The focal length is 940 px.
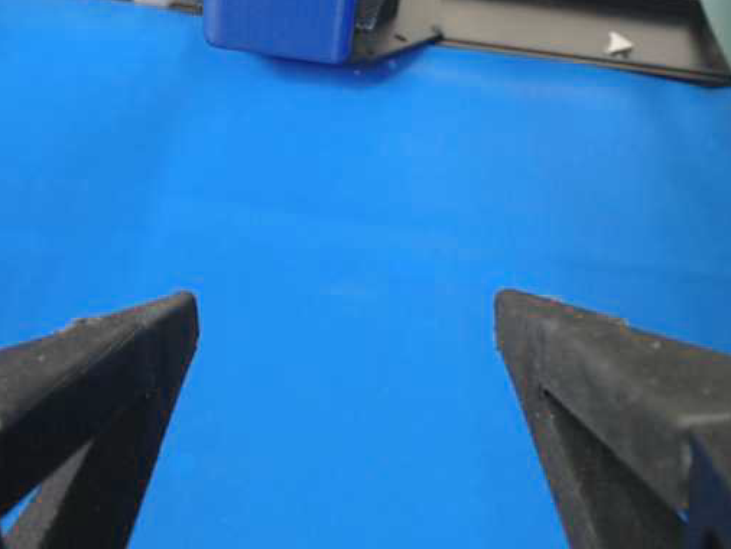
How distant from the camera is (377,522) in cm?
44.5

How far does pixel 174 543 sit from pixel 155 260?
7.16 inches

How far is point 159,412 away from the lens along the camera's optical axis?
0.454 feet

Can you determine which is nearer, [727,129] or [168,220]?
[168,220]

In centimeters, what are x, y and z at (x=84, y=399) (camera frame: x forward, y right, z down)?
(10.8, -3.2, 1.4)

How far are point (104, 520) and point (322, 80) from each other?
1.974 feet

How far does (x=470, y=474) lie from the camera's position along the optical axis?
1.550 ft

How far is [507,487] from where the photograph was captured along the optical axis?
471mm

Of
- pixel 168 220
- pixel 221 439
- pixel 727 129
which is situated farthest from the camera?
pixel 727 129

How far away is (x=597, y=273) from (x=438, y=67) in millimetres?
227

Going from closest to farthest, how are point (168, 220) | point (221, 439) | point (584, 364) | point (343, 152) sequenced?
point (584, 364)
point (221, 439)
point (168, 220)
point (343, 152)

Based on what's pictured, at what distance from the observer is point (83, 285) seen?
518 mm

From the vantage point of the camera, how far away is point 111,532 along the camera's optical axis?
0.395ft

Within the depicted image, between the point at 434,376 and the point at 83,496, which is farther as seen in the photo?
the point at 434,376

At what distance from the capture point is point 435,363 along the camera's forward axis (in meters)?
0.521

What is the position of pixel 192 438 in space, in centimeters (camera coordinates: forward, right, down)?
(45.9, -8.4, 8.0)

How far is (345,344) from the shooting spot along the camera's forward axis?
52.0 cm

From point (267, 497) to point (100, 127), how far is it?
29.9 cm

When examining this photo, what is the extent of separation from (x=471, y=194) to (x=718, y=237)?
0.557ft

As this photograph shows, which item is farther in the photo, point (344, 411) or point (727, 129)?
point (727, 129)

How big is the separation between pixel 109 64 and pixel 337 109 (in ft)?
0.550

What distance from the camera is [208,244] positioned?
0.560 m

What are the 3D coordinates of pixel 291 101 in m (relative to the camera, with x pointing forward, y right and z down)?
(0.672, -0.054, -0.124)
